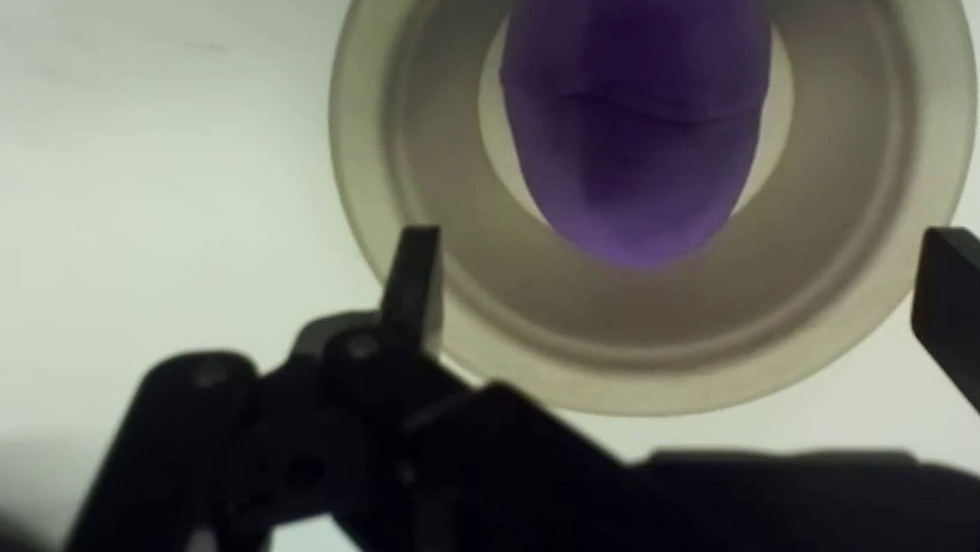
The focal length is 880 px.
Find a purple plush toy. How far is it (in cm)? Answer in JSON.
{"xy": [637, 74], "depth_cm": 18.0}
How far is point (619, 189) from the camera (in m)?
0.19
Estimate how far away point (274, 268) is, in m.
0.28
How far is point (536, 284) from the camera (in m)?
0.25
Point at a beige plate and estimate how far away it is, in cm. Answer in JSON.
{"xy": [933, 110], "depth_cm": 21.8}
